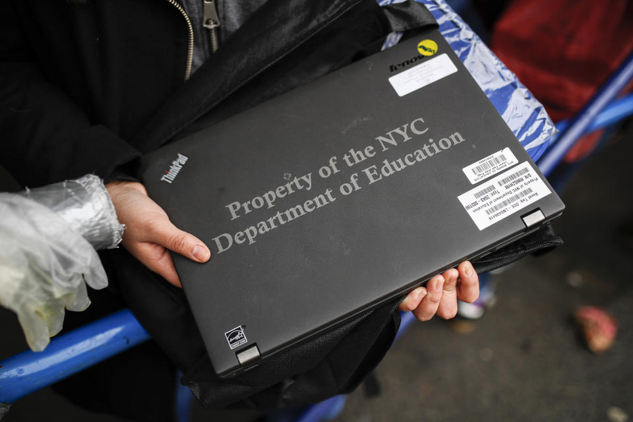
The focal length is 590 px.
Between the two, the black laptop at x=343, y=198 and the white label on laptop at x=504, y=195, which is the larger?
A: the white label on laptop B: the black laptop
B: the black laptop

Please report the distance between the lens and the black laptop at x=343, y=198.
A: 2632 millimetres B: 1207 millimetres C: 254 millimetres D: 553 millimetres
D: 553 millimetres

